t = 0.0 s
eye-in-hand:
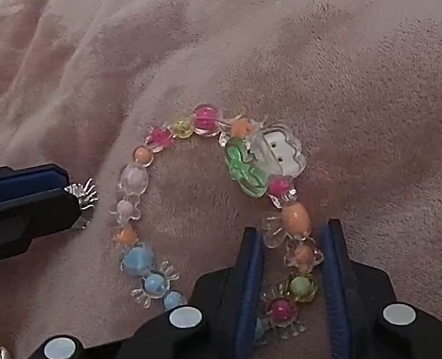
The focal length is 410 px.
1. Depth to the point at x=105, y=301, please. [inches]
5.0 in
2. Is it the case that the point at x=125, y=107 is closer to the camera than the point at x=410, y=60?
no
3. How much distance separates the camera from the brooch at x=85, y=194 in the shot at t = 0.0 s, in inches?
6.0 in
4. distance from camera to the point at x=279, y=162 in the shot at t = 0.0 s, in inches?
5.0 in
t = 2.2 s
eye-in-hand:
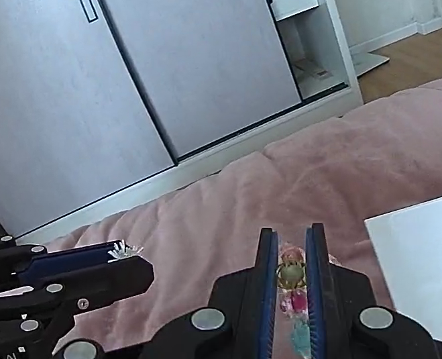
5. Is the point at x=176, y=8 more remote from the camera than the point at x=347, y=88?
no
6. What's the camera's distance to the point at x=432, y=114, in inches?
18.1 in
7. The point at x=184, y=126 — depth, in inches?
67.3 in
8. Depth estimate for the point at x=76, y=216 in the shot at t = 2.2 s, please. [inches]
70.9 in
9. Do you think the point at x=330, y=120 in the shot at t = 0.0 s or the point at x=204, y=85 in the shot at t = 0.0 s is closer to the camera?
the point at x=330, y=120 in the shot at t = 0.0 s
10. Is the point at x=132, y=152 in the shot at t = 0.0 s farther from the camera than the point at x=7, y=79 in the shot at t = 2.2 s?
no
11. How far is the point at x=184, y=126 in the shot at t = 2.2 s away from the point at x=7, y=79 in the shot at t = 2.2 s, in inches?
30.6 in
